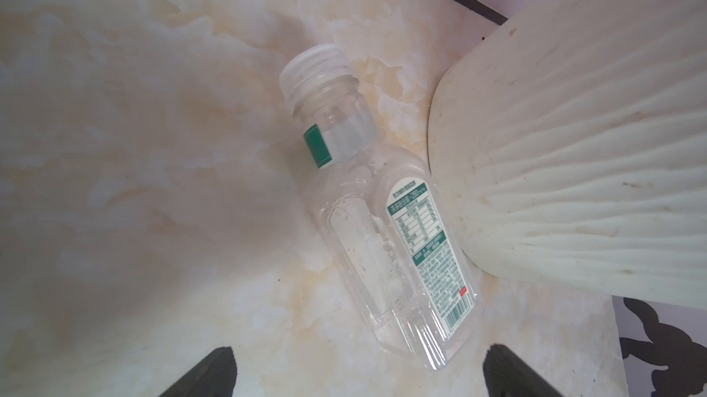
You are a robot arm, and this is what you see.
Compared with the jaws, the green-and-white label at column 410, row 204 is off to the right.
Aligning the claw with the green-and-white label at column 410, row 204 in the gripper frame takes 2.8cm to the right and 3.2cm up.
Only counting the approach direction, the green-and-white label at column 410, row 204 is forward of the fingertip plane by 5.8cm.
